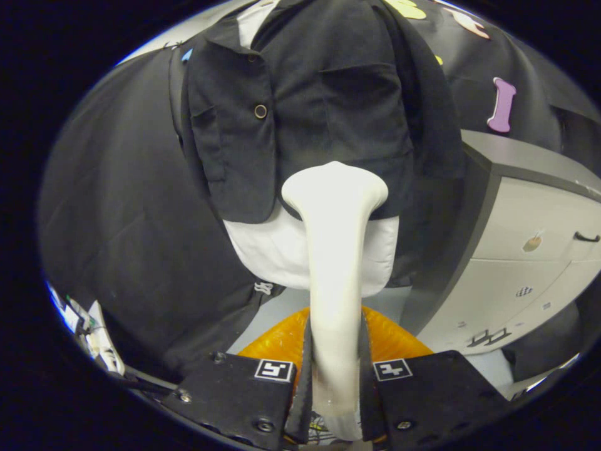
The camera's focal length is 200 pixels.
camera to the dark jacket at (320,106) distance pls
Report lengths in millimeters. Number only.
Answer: 225
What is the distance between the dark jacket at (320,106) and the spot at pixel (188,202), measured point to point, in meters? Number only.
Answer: 0.896
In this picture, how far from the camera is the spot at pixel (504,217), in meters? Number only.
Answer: 0.163
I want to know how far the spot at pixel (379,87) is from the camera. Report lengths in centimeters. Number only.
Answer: 18.3
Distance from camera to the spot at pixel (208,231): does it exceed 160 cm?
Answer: no
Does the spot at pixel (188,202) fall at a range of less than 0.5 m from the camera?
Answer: no
